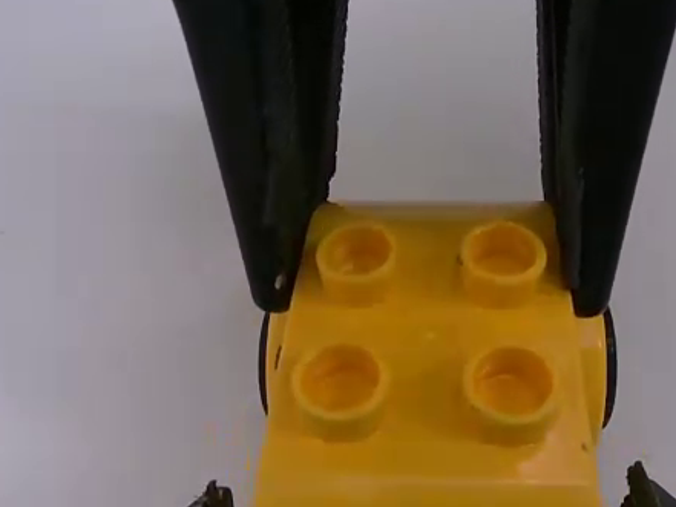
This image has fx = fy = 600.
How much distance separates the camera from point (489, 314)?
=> 6.6 centimetres
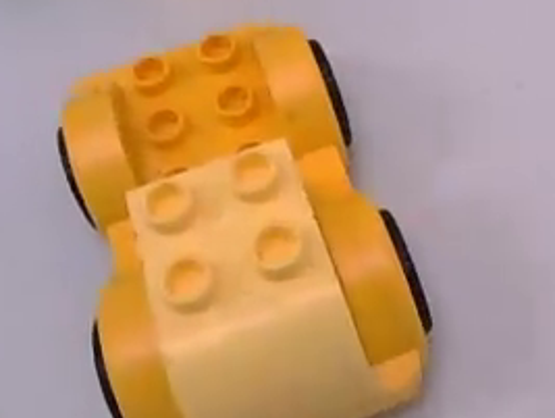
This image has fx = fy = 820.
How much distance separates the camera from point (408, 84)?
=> 20.2 centimetres
